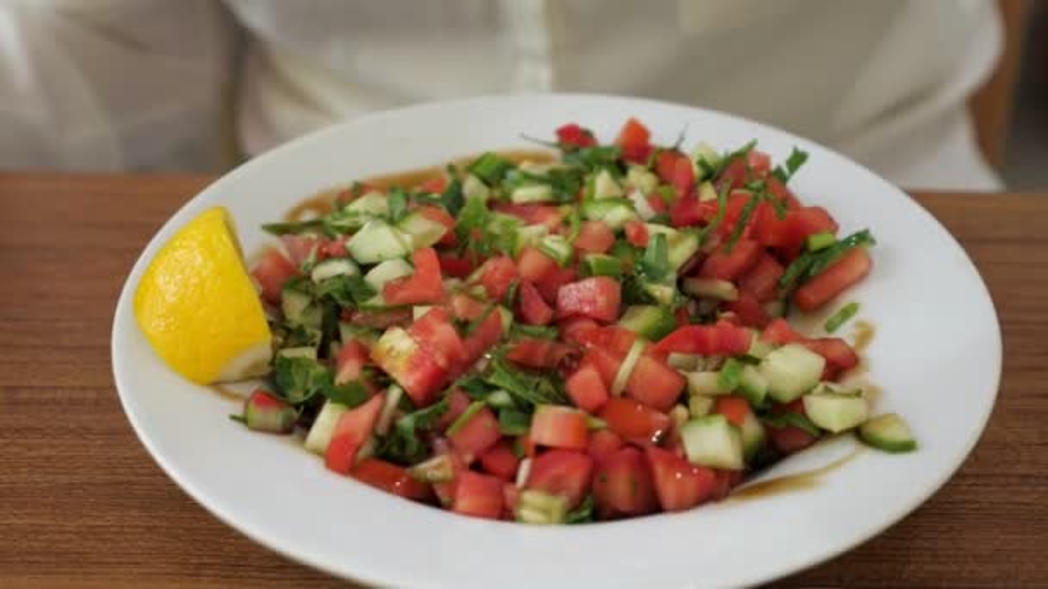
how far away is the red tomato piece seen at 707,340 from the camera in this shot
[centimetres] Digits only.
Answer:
54.1
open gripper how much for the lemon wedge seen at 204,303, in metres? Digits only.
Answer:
0.035
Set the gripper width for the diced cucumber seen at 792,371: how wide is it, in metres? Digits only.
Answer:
0.014
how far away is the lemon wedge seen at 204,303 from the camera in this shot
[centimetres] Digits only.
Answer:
53.8
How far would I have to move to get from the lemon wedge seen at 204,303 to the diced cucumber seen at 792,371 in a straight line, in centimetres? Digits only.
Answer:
16.6
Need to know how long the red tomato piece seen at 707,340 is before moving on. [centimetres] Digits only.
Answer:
2.7
